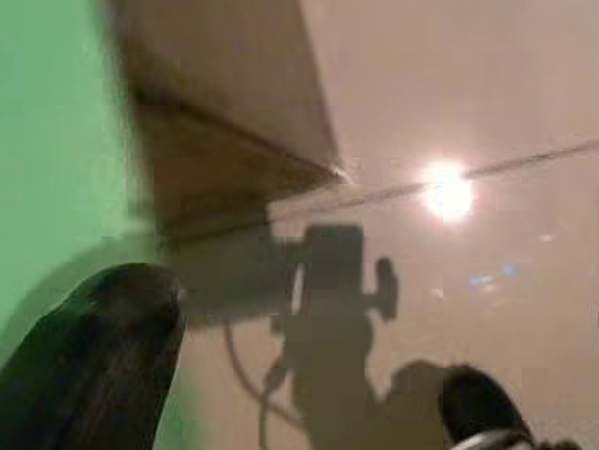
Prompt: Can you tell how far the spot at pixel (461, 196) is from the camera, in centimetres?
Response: 62.0 centimetres

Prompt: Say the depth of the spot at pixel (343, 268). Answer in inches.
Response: 25.1 inches

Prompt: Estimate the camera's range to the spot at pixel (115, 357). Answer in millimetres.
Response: 76 millimetres

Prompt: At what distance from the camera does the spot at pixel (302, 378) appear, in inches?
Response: 25.6 inches

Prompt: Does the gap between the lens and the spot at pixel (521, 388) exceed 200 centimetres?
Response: no

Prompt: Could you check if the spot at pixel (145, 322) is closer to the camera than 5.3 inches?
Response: yes

